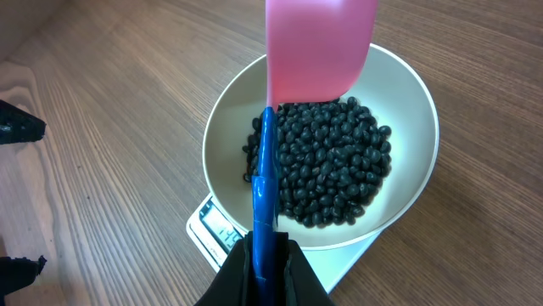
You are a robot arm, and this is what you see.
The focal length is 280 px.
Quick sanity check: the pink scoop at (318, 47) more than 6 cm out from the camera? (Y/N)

Y

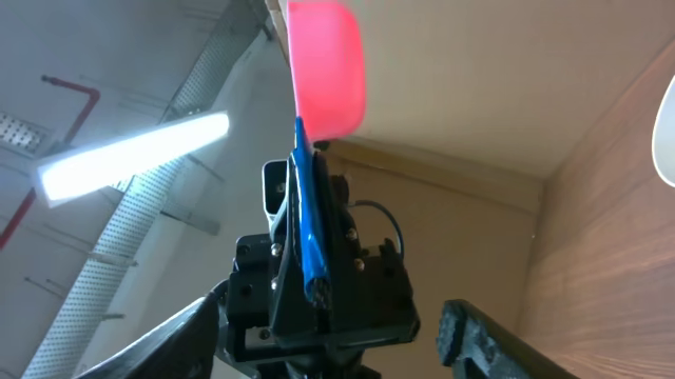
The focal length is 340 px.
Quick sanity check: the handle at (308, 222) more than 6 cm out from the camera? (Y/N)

Y

